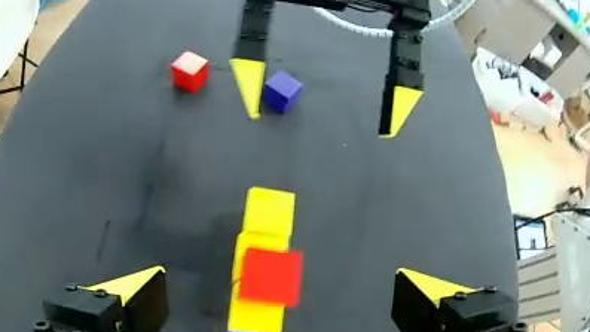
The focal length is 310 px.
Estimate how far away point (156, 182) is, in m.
0.288
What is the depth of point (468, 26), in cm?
172.0
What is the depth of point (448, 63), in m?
0.484
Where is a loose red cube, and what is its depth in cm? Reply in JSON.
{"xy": [190, 70], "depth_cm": 32.1}
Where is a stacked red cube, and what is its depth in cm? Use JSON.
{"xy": [272, 276], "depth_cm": 15.7}
